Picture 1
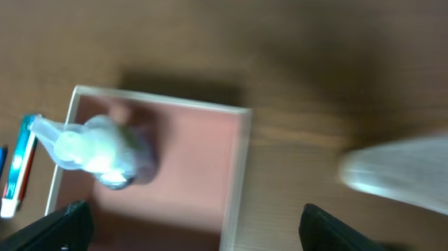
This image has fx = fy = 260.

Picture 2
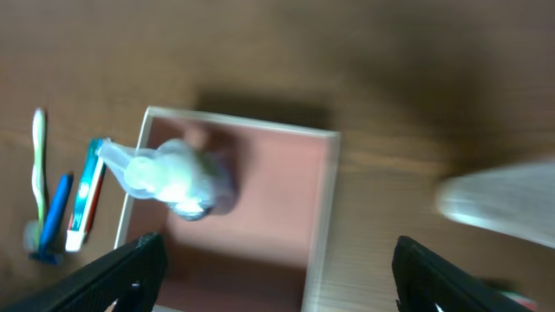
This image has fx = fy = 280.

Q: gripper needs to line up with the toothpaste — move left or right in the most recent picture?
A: Left.
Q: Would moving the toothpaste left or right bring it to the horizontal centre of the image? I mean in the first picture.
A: Right.
